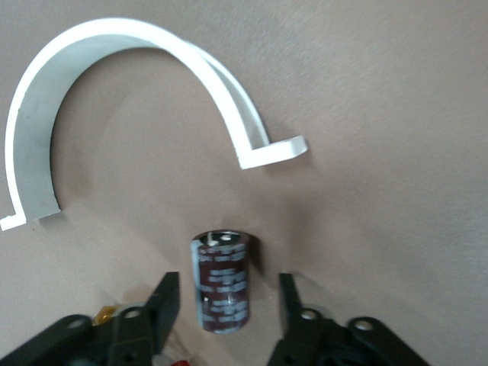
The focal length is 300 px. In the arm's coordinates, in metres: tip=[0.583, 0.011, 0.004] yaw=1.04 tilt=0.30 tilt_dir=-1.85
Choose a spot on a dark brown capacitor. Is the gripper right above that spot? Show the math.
Dark brown capacitor: pixel (223, 287)
Spot straight below the gripper: (227, 297)
Gap right in the picture ≈ 0.003 m
Gap up in the picture ≈ 0.015 m
Picture right, in the arm's axes = (cos(yaw), sin(yaw)) = (cos(1.04), sin(1.04)) = (0.506, 0.862)
Picture up, in the arm's axes = (-sin(yaw), cos(yaw)) = (-0.862, 0.506)
Move = gap right · picture right + gap up · picture up = 0.003 · (0.506, 0.862) + 0.015 · (-0.862, 0.506) = (-0.011, 0.010) m
New position = tip + move = (0.583, 0.011) + (-0.011, 0.010) = (0.572, 0.021) m
Distance to move = √((-0.011)² + 0.010²) = 0.015 m
Lined up (within 0.02 m)? 0.015 < 0.02, so yes
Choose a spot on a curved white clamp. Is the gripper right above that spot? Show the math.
Curved white clamp: pixel (85, 49)
Spot straight below the gripper: (227, 297)
Gap right in the picture ≈ -0.076 m
Gap up in the picture ≈ 0.137 m
Picture right, in the arm's axes = (cos(yaw), sin(yaw)) = (cos(1.04), sin(1.04)) = (0.506, 0.862)
Picture up, in the arm's axes = (-sin(yaw), cos(yaw)) = (-0.862, 0.506)
Move = gap right · picture right + gap up · picture up = -0.076 · (0.506, 0.862) + 0.137 · (-0.862, 0.506) = (-0.157, 0.004) m
New position = tip + move = (0.583, 0.011) + (-0.157, 0.004) = (0.426, 0.015) m
Distance to move = √((-0.157)² + 0.004²) = 0.157 m
Lined up (within 0.02 m)? 0.157 ≥ 0.02, so no
